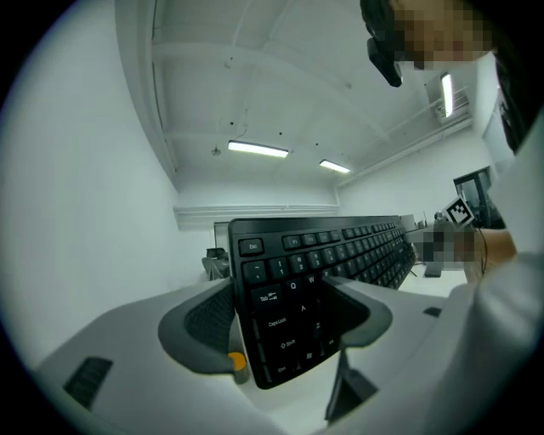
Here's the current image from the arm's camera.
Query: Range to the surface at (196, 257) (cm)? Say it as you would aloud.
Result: Two hundred sixty-five centimetres
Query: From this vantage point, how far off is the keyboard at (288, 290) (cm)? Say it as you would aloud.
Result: Nine centimetres
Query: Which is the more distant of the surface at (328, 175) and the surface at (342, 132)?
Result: The surface at (328, 175)
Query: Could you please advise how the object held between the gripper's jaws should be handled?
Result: Grip it gently, avoiding pressing keys.
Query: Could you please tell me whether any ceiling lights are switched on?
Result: Yes, they are on.
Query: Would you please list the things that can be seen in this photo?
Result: In view are a black keyboard, gripper jaws, a small orange object, a person, a black-and-white square marker, white walls and ceiling lights.
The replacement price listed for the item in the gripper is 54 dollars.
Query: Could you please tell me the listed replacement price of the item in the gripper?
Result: The listed replacement price is 54 dollars.
